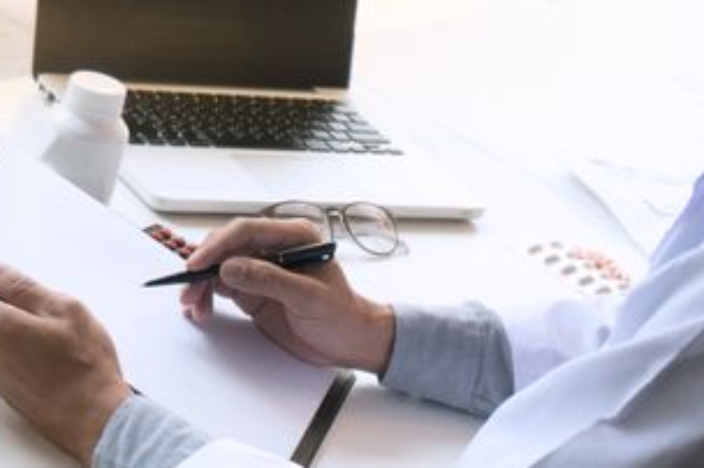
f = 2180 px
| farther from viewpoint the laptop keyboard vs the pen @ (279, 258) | The laptop keyboard |
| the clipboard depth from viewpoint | 1.157 m |
